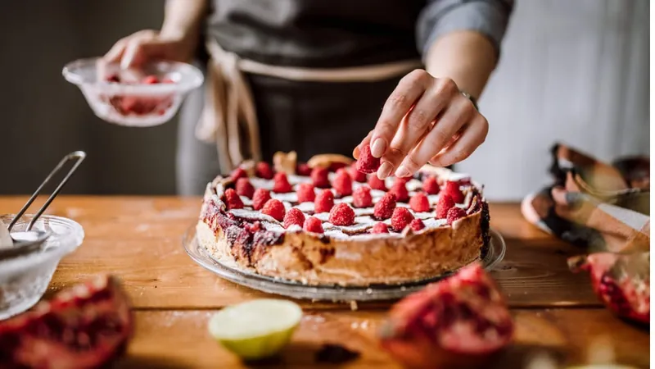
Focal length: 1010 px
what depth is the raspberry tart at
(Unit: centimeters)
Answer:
89.7 cm
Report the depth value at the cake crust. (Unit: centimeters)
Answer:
82.0 cm
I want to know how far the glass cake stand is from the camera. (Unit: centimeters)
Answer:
81.9 cm
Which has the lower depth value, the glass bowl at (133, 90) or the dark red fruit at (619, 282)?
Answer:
the dark red fruit
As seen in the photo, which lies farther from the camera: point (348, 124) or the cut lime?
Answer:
point (348, 124)
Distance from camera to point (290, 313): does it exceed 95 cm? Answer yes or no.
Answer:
no
